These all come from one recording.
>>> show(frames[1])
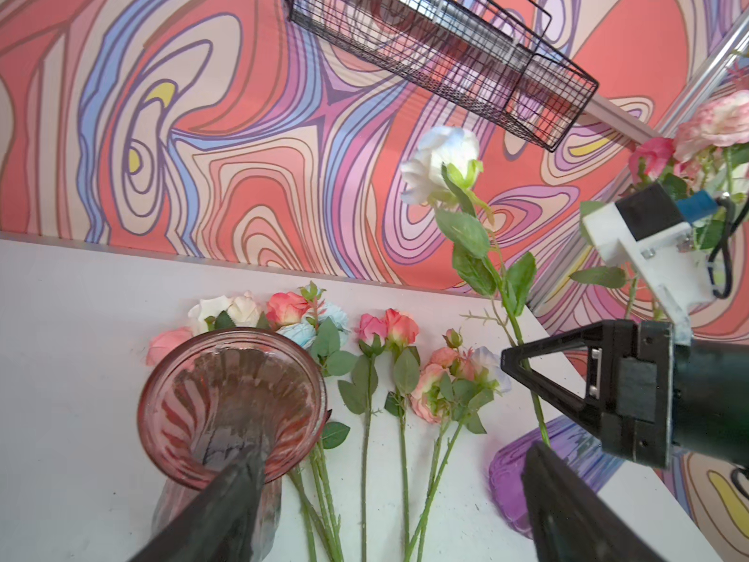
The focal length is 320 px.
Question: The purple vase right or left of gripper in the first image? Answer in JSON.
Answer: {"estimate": "right"}

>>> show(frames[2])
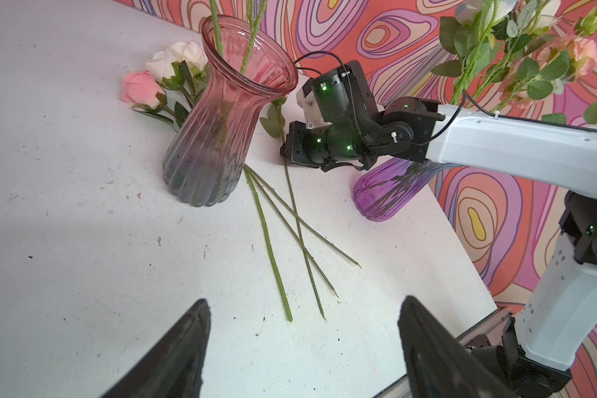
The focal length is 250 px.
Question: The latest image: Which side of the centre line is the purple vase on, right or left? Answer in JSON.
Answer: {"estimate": "right"}

